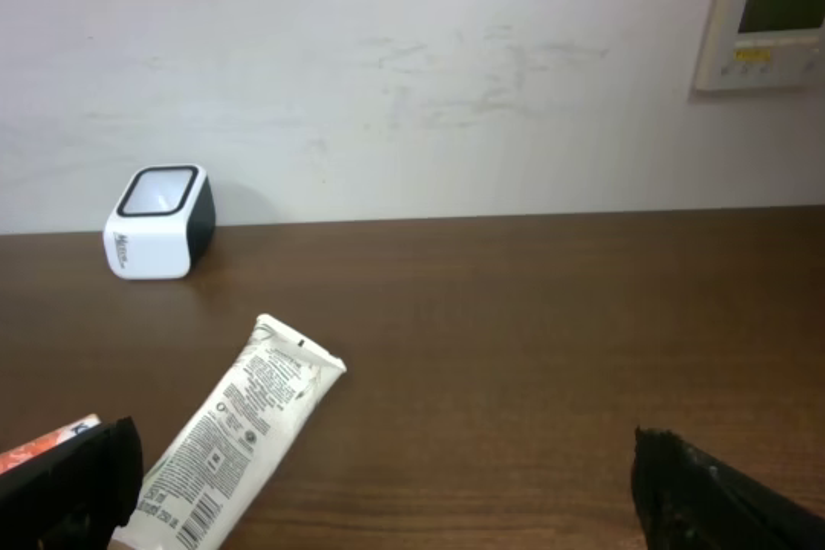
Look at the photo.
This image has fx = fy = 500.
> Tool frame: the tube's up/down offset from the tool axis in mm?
129 millimeters down
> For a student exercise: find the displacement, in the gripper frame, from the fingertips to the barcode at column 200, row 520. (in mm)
85 millimeters to the left, 137 millimeters down, 95 millimeters forward
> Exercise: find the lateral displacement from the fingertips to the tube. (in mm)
84 millimeters to the left
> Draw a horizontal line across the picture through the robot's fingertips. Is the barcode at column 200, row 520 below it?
yes
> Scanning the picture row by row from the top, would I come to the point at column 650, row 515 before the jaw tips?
no
